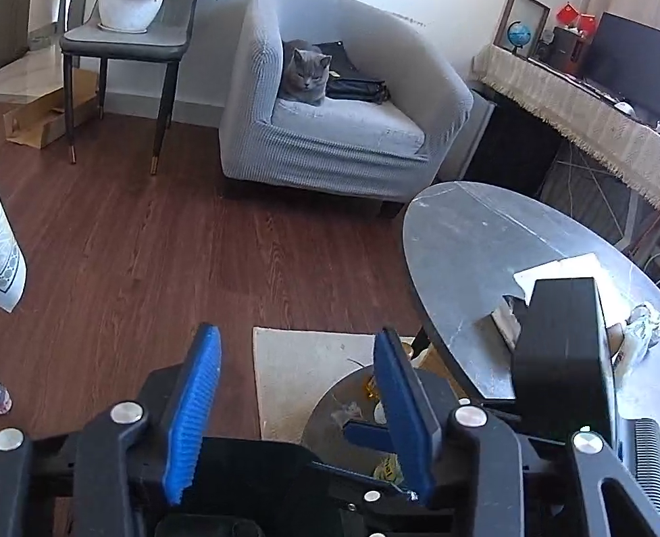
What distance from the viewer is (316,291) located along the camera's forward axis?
108.1 centimetres

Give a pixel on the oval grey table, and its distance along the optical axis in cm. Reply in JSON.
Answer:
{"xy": [475, 242], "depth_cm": 41.3}

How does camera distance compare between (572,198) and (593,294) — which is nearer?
(593,294)

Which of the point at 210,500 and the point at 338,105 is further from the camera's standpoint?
the point at 338,105

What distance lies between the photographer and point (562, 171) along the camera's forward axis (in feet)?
5.659

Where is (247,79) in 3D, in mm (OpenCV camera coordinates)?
(-208, -484, 976)

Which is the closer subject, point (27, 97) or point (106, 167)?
point (106, 167)

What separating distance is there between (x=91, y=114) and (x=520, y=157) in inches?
73.68

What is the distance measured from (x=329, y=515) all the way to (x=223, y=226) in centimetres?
90.9

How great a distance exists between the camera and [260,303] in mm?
987

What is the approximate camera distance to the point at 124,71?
1409 millimetres

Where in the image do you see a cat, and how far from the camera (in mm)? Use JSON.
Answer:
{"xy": [305, 76], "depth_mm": 999}

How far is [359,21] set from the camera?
137.6cm

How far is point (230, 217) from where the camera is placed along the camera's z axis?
47.77 inches

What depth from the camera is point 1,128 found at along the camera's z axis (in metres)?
1.186

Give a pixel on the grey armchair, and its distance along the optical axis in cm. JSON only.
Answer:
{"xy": [334, 120], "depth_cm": 110.7}

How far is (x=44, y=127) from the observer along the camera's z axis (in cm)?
114.0

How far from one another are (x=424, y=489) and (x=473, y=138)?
180.3 cm

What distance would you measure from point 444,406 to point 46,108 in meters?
1.795

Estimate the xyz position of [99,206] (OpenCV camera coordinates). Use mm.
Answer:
(-663, -169, 1058)
